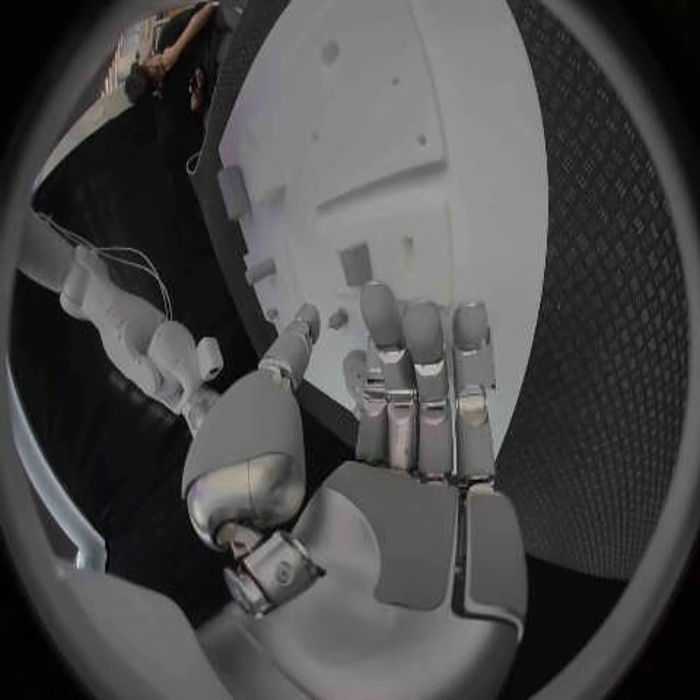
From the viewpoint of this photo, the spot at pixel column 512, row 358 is 10.0 cm away.
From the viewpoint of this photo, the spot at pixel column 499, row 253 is 8.3 cm away.
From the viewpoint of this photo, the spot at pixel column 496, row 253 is 8.4 cm away.
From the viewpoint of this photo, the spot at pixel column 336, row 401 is 34.0 cm away.
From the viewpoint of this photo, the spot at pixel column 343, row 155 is 10.7 cm away.
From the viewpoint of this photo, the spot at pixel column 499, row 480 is 15.0 cm away.
